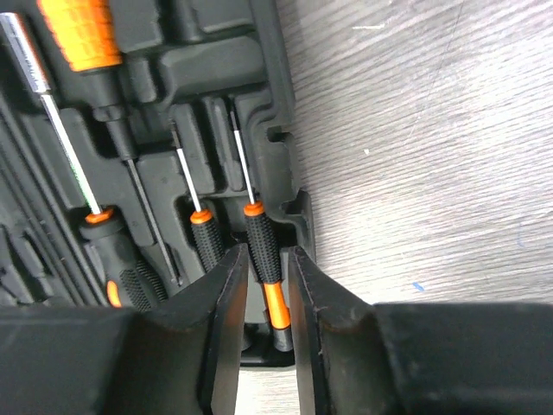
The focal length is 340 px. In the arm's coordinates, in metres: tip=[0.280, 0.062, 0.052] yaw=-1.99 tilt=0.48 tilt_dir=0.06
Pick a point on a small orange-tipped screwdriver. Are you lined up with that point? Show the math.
Small orange-tipped screwdriver: pixel (262, 238)
Where the gripper would land: (277, 229)
Error right in the picture ≈ -0.007 m
Error up in the picture ≈ -0.003 m
Picture right, in the arm's axes = (cos(yaw), sin(yaw)) = (cos(-1.99), sin(-1.99)) = (-0.407, -0.913)
Picture up, in the arm's axes = (-sin(yaw), cos(yaw)) = (0.913, -0.407)
Move = error right × picture right + error up × picture up = -0.007 × (-0.407, -0.913) + (-0.003) × (0.913, -0.407) = (0.000, 0.008) m
New position = tip + move = (0.280, 0.062) + (0.000, 0.008) = (0.280, 0.070) m
Distance to move = √(0.000² + 0.008²) = 0.008 m
Lined up (within 0.02 m)? 0.008 < 0.02, so yes
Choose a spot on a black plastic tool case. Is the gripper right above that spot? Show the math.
Black plastic tool case: pixel (196, 55)
Where the gripper would land: (277, 229)
Error right in the picture ≈ -0.040 m
Error up in the picture ≈ 0.078 m
Picture right, in the arm's axes = (cos(yaw), sin(yaw)) = (cos(-1.99), sin(-1.99)) = (-0.407, -0.913)
Picture up, in the arm's axes = (-sin(yaw), cos(yaw)) = (0.913, -0.407)
Move = error right × picture right + error up × picture up = -0.040 × (-0.407, -0.913) + 0.078 × (0.913, -0.407) = (0.087, 0.005) m
New position = tip + move = (0.280, 0.062) + (0.087, 0.005) = (0.367, 0.067) m
Distance to move = √(0.087² + 0.005²) = 0.087 m
Lined up (within 0.02 m)? 0.087 ≥ 0.02, so no
